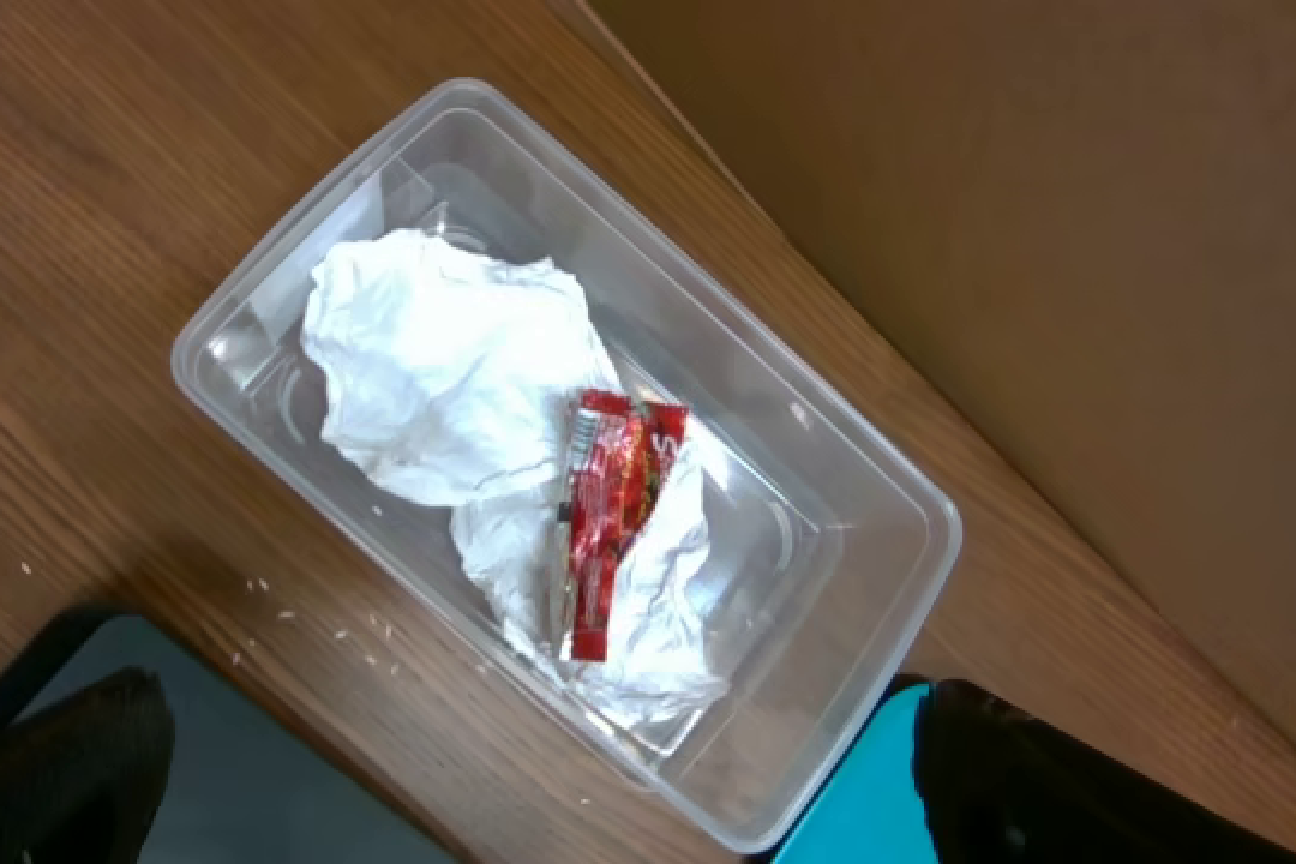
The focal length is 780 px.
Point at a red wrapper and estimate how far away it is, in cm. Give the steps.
Position in the image: (627, 433)
Edges: (582, 657), (634, 401)
Size in the image = √((634 - 582)² + (657 - 401)²) = 261 px
Physical size ≈ 13.2 cm
Depth = focal length × physical size / size in the image = 780 × 13.2 / 261 = 39.4 cm
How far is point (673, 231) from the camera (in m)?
0.47
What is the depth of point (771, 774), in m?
0.34
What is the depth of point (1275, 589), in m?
0.42
